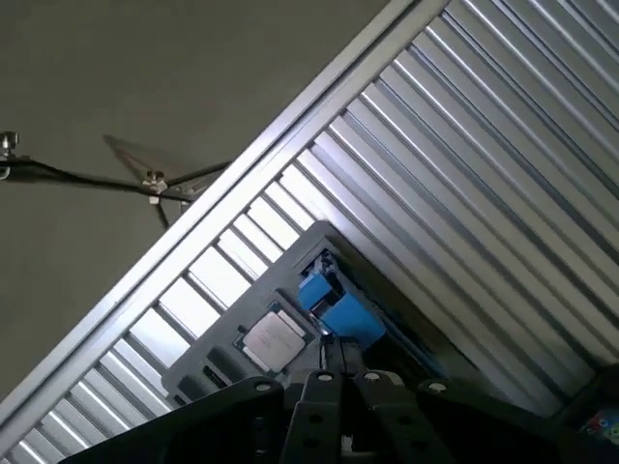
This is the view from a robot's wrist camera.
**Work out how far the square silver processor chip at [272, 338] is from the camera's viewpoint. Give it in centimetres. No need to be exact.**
Roughly 32 cm from the viewpoint.

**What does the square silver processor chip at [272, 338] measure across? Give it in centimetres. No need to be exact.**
4 cm wide.

